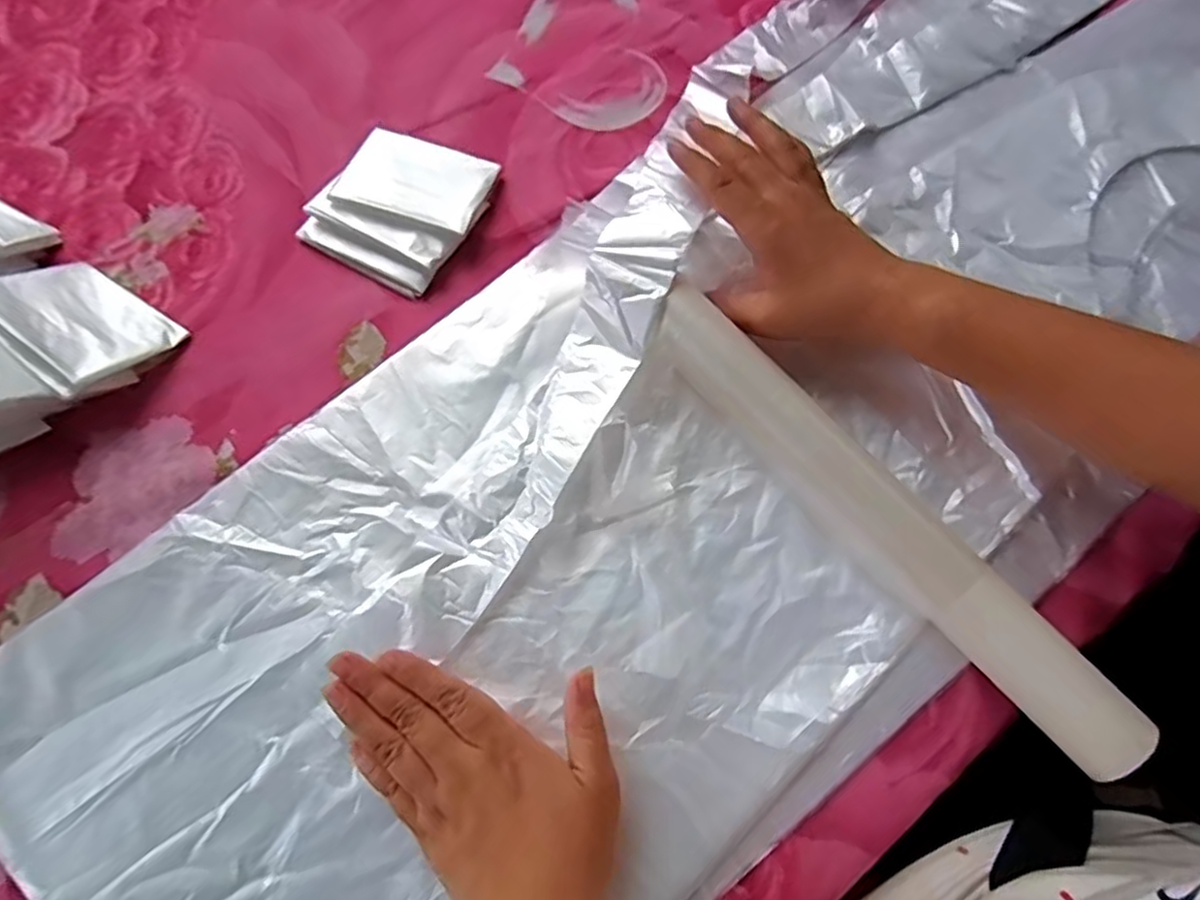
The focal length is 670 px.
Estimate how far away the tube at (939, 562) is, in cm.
35.3
